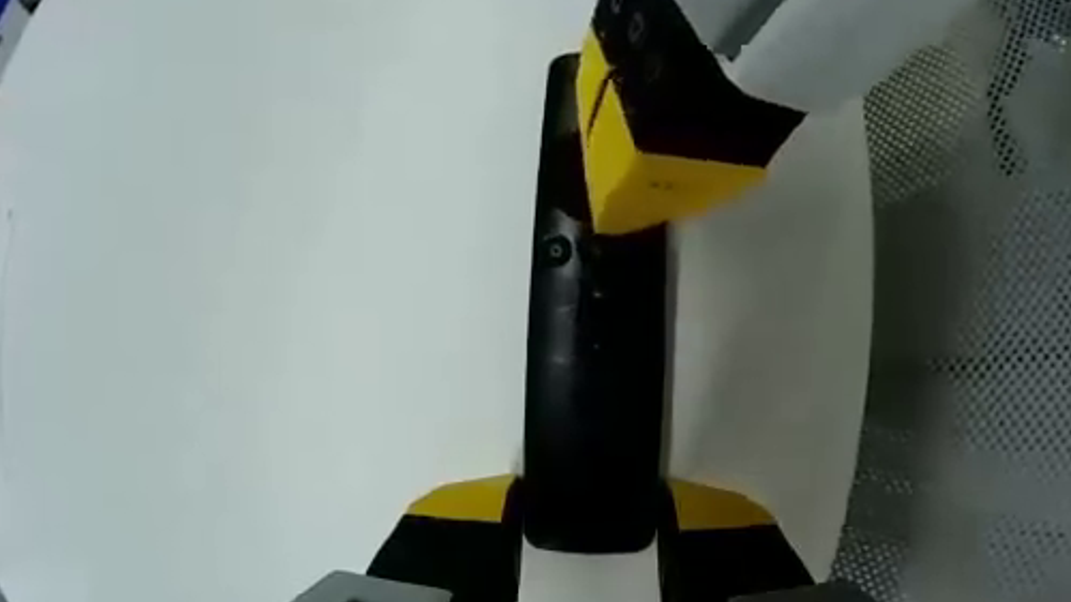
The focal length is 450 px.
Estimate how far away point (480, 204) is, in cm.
14.3
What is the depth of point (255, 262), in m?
0.14
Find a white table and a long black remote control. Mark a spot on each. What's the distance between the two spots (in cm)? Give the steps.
White table: at (270, 238), depth ≈ 13.7 cm
Long black remote control: at (587, 367), depth ≈ 12.1 cm
Offset in the image plane ≈ 12.4 cm
Depth offset = 13.7 - 12.1 = 1.6 cm
Distance = √(offset in the image plane² + depth offset²) = √(12.4² + 1.6²) = 12.5 cm
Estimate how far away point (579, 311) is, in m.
0.12
